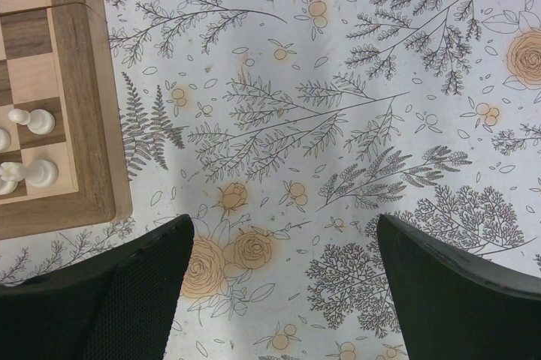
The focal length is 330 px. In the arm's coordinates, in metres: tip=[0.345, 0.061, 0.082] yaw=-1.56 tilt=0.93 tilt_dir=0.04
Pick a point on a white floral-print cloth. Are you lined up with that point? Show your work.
White floral-print cloth: at (323, 112)
Going straight down, the gripper lands at: (291, 215)
Error right in the picture ≈ 0.023 m
Error up in the picture ≈ 0.073 m
Picture right, in the arm's axes = (cos(yaw), sin(yaw)) = (cos(-1.56), sin(-1.56)) = (0.011, -1.000)
Picture up, in the arm's axes = (-sin(yaw), cos(yaw)) = (1.000, 0.011)
Move = error right × picture right + error up × picture up = 0.023 × (0.011, -1.000) + 0.073 × (1.000, 0.011) = (0.073, -0.022) m
Goal = tip + move = (0.345, 0.061) + (0.073, -0.022) = (0.418, 0.039) m
Length of the move = √(0.073² + (-0.022)²) = 0.076 m
Lined up (within 0.02 m)? 0.076 ≥ 0.02, so no
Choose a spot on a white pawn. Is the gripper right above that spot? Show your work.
White pawn: at (37, 119)
Going straight down, the gripper lands at: (291, 215)
Error right in the picture ≈ -0.156 m
Error up in the picture ≈ 0.062 m
Picture right, in the arm's axes = (cos(yaw), sin(yaw)) = (cos(-1.56), sin(-1.56)) = (0.011, -1.000)
Picture up, in the arm's axes = (-sin(yaw), cos(yaw)) = (1.000, 0.011)
Move = error right × picture right + error up × picture up = -0.156 × (0.011, -1.000) + 0.062 × (1.000, 0.011) = (0.060, 0.157) m
Goal = tip + move = (0.345, 0.061) + (0.060, 0.157) = (0.405, 0.218) m
Length of the move = √(0.060² + 0.157²) = 0.168 m
Lined up (within 0.02 m)? 0.168 ≥ 0.02, so no
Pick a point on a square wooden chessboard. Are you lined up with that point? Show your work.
Square wooden chessboard: at (37, 50)
Going straight down, the gripper lands at: (291, 215)
Error right in the picture ≈ -0.164 m
Error up in the picture ≈ 0.109 m
Picture right, in the arm's axes = (cos(yaw), sin(yaw)) = (cos(-1.56), sin(-1.56)) = (0.011, -1.000)
Picture up, in the arm's axes = (-sin(yaw), cos(yaw)) = (1.000, 0.011)
Move = error right × picture right + error up × picture up = -0.164 × (0.011, -1.000) + 0.109 × (1.000, 0.011) = (0.107, 0.165) m
Goal = tip + move = (0.345, 0.061) + (0.107, 0.165) = (0.452, 0.226) m
Length of the move = √(0.107² + 0.165²) = 0.197 m
Lined up (within 0.02 m)? 0.197 ≥ 0.02, so no
